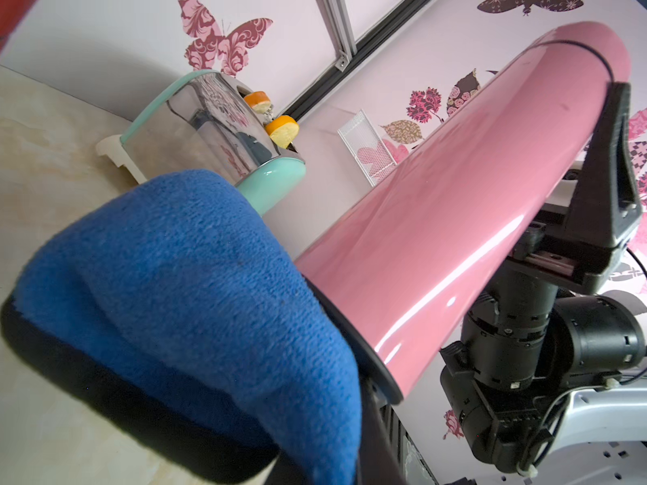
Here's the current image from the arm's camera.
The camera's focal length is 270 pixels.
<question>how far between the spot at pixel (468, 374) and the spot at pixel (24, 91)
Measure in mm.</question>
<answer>559 mm.</answer>
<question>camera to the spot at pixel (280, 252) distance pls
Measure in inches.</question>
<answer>3.1 in.</answer>
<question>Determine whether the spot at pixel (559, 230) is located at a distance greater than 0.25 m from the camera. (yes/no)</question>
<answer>No.</answer>
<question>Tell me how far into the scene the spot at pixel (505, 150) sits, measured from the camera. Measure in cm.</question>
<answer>11.0 cm.</answer>
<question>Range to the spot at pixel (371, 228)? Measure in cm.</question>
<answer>9.9 cm.</answer>
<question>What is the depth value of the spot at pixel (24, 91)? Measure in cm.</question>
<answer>32.3 cm.</answer>
